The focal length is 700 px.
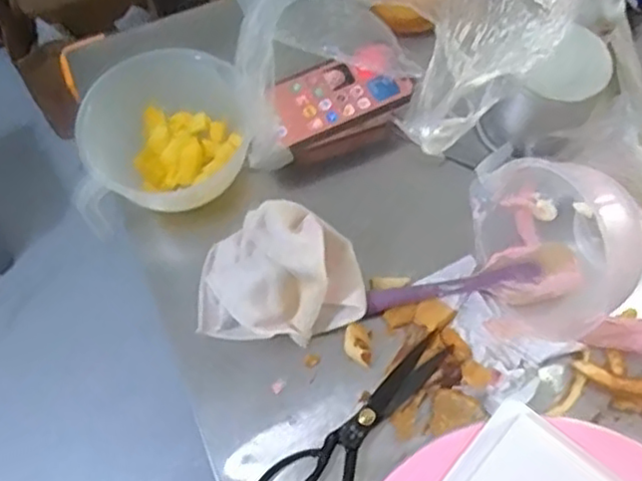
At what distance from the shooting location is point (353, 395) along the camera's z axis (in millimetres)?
619

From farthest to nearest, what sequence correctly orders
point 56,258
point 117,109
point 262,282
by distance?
point 56,258 → point 117,109 → point 262,282

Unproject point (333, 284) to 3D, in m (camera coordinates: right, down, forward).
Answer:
(0.011, 0.040, 0.631)

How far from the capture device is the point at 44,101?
158.0 centimetres

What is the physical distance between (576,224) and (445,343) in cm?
16.6

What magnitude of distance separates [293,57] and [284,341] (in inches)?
11.15

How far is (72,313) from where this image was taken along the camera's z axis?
1537 millimetres

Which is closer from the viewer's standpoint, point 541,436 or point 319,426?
point 541,436

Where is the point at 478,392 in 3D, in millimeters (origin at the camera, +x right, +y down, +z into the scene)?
(136, 132, 603)

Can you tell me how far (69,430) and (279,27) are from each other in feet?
3.947

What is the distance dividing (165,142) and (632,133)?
1.464 feet

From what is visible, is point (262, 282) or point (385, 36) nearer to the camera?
point (262, 282)

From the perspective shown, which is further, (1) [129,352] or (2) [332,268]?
(1) [129,352]

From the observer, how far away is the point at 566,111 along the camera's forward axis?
2.173ft

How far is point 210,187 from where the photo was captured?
64.8 centimetres

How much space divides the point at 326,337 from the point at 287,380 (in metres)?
0.052

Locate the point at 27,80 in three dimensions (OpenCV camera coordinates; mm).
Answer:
(-627, -343, 1497)

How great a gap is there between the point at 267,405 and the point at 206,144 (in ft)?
0.867

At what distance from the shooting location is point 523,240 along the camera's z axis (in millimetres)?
668

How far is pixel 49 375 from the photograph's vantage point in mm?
1549

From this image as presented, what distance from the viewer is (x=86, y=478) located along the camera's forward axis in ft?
5.114

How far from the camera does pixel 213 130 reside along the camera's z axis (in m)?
0.703

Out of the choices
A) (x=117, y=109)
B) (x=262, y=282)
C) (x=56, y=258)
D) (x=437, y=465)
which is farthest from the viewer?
(x=56, y=258)
